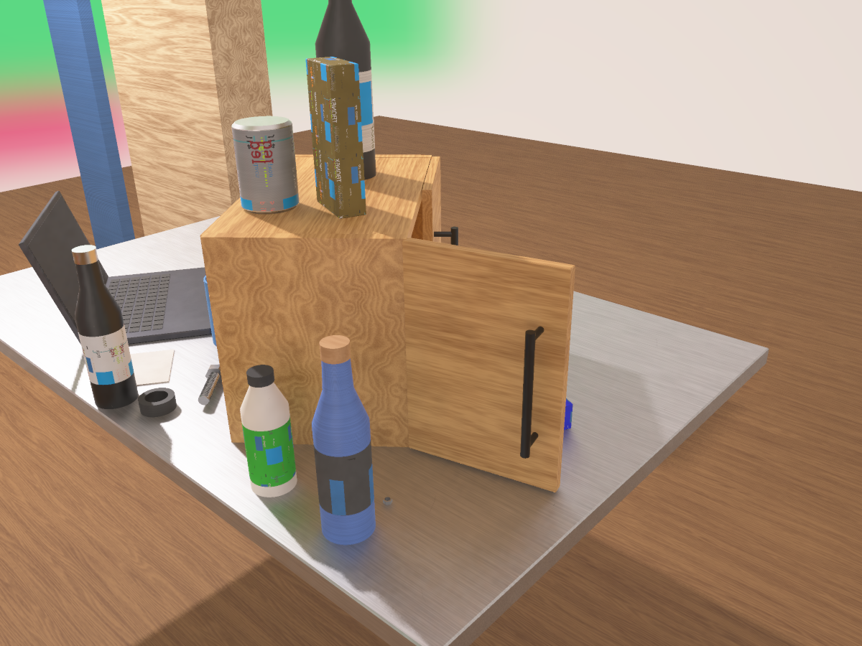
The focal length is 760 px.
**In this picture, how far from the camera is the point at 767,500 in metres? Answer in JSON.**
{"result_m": 2.01}

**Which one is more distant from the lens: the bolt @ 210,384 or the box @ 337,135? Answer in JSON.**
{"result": "bolt"}

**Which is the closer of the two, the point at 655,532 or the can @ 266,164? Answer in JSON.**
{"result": "can @ 266,164"}

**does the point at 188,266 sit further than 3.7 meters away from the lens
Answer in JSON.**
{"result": false}

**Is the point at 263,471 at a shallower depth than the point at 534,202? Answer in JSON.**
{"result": true}

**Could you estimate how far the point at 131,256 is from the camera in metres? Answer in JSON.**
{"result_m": 1.66}

